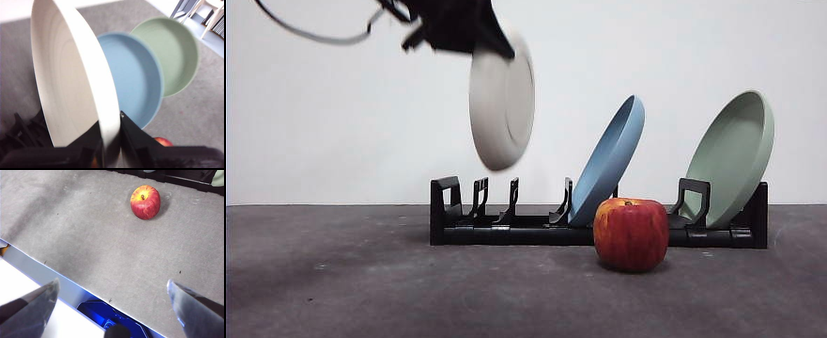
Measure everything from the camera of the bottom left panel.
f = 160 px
(1) Lateral shift needed to align the end effector with the apple at pixel <145, 202>? A rough figure will do.
Solution: 7cm to the right.
